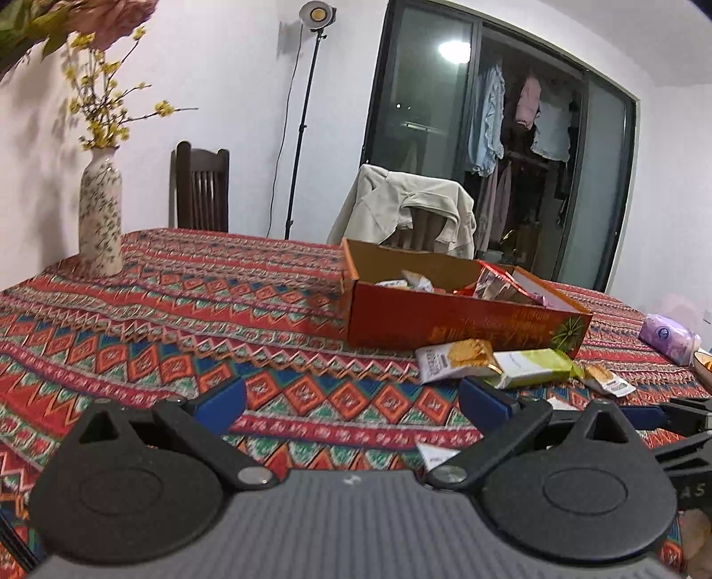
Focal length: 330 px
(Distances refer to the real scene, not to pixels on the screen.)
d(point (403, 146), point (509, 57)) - 1.45 m.
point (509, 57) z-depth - 2.05 m.
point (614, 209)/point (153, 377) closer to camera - Point (153, 377).
